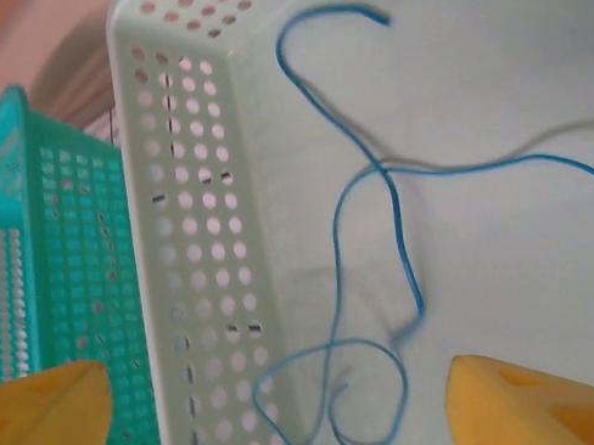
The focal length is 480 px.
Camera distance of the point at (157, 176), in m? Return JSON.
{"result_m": 0.25}
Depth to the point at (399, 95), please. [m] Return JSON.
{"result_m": 0.22}
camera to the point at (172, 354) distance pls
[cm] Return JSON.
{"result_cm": 23}
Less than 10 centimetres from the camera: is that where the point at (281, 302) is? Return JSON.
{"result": false}
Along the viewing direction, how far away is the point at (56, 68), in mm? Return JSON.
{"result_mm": 421}
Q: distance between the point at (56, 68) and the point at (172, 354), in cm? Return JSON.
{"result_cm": 32}
